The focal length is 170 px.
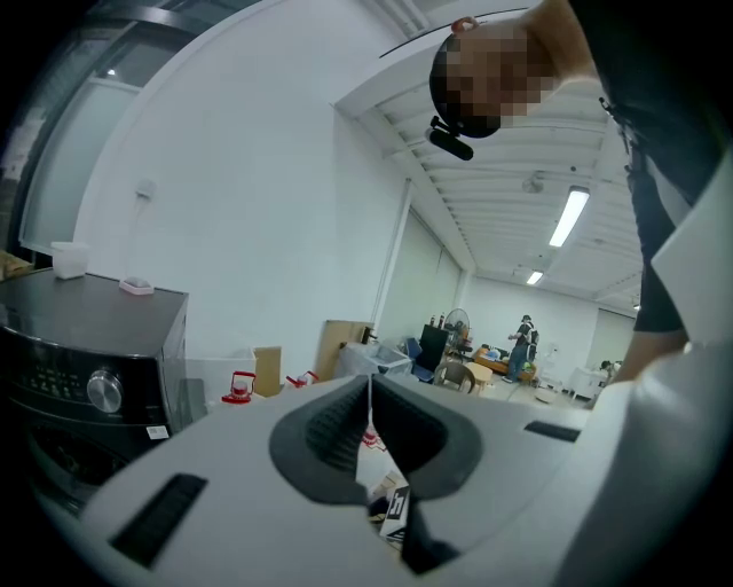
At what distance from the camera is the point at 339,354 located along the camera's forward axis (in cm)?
148.9

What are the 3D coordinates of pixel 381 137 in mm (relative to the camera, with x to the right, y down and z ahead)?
(131, -1414, 1265)

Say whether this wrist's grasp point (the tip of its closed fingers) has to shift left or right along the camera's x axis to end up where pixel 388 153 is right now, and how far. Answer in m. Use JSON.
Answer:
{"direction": "right", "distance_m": 0.197}

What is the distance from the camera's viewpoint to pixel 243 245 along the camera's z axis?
82.8 centimetres

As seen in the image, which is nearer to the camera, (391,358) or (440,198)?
(391,358)

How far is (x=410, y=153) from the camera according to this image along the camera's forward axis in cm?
151.8

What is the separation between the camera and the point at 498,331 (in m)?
4.15

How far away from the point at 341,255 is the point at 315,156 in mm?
748

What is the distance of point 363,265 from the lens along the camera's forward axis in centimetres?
154.2

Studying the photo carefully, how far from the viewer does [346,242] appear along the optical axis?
134.8cm

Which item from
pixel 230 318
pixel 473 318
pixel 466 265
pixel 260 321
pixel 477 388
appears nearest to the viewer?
pixel 230 318

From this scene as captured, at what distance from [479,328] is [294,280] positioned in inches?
203.97

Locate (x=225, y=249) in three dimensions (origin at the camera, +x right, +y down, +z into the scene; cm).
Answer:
(-76.6, -22.7, 76.0)

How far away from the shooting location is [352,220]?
4.388 feet

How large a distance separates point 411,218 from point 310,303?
1775 millimetres

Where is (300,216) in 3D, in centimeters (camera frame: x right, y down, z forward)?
(-43.5, -49.1, 103.0)

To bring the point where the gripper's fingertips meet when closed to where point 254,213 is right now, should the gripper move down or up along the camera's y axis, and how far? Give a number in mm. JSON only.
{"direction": "up", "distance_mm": 495}

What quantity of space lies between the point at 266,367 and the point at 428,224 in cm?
273.7

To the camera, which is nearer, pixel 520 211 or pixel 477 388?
pixel 520 211

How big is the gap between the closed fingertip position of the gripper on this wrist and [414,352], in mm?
2355

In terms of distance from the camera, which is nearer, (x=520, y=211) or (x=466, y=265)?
(x=520, y=211)

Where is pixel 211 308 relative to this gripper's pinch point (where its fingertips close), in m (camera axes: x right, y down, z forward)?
(-0.870, 0.043, 0.649)

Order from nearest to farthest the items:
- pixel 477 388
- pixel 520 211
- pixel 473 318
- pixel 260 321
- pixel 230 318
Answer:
pixel 230 318, pixel 260 321, pixel 520 211, pixel 477 388, pixel 473 318

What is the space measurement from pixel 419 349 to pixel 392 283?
3.417 ft

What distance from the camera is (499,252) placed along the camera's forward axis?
3189 mm

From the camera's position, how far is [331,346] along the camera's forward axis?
142.5 centimetres

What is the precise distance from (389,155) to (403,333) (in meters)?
2.35
